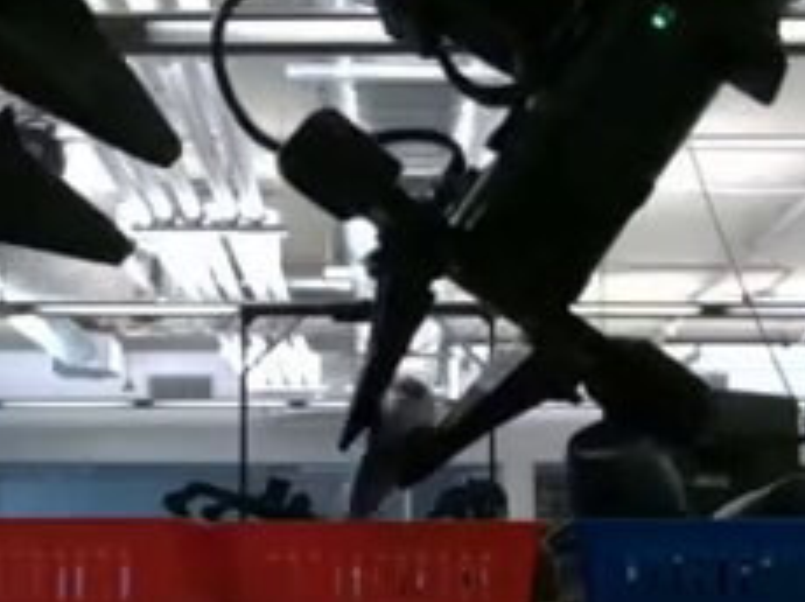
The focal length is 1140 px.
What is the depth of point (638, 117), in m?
0.414
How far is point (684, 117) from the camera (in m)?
0.422
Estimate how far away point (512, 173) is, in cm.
42.3
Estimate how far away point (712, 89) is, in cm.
42.5
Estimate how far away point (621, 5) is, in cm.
41.8
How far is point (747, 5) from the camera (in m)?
0.442
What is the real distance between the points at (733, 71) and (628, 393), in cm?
12.9
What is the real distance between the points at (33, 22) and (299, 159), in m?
0.104
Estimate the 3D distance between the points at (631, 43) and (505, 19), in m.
0.049
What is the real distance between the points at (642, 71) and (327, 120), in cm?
11.5
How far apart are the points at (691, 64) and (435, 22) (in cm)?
10.2
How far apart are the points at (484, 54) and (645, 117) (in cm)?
7.2
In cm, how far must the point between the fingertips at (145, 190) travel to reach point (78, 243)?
3.5
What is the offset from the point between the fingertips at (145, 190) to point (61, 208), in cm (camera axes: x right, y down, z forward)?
-3.3, 0.2, 1.8
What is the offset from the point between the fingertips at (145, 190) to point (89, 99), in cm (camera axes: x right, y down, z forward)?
-0.9, -1.8, -3.8
